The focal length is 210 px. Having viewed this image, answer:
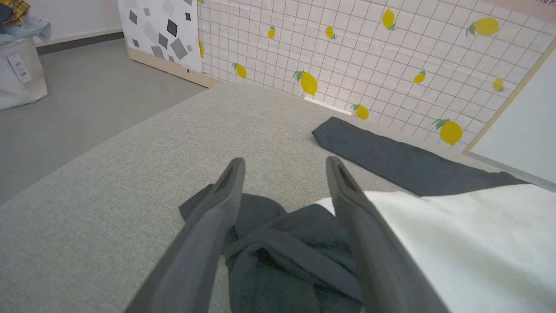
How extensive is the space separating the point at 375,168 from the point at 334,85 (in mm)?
686

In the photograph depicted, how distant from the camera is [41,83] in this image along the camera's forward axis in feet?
2.89

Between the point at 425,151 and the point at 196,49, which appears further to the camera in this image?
the point at 196,49

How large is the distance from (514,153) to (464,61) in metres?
0.61

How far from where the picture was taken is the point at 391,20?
703 mm

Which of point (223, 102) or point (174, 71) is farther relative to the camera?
point (174, 71)

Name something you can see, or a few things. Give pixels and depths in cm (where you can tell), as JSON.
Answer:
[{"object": "lemon-patterned grid panel", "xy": [347, 51], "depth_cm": 80.6}, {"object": "pale fabric bin", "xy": [18, 69]}]

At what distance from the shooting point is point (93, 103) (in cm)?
91.8

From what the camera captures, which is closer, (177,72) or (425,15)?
(425,15)

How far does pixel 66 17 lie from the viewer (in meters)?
1.23

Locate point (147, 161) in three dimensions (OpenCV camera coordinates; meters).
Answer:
(-0.151, 0.014, 0.246)

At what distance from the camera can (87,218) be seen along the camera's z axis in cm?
18.1

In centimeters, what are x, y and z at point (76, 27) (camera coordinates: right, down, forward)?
(-128.9, -78.5, 129.9)

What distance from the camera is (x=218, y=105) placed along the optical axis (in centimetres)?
37.0

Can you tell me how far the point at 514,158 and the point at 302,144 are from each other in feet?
4.07

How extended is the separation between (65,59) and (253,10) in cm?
121.2

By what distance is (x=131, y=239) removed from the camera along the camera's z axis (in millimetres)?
173

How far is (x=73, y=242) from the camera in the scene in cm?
16.5
